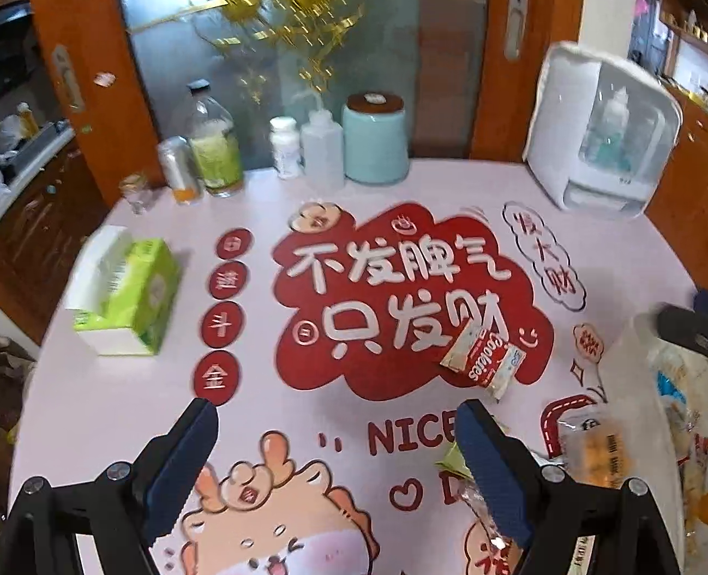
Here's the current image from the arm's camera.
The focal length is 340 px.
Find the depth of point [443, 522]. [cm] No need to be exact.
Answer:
I'd say 23 centimeters.
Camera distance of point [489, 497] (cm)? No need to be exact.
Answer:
Estimated at 8 centimeters.
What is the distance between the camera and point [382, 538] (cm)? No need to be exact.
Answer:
Looks like 22 centimeters.
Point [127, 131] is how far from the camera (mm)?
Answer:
Close to 463 millimeters.
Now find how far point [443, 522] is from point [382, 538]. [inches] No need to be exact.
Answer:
About 2 inches.
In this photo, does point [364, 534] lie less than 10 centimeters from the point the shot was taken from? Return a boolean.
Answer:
False
